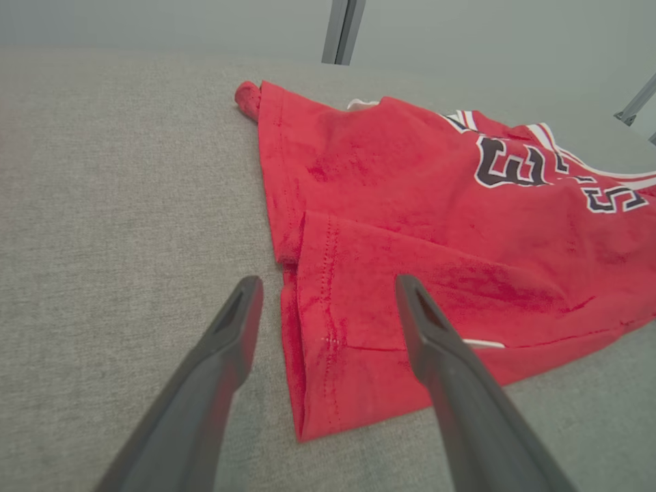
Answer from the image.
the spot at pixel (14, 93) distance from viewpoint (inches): 9.4
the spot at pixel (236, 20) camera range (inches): 23.2
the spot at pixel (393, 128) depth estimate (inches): 9.0
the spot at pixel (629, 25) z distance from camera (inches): 31.9
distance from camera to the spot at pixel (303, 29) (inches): 24.8
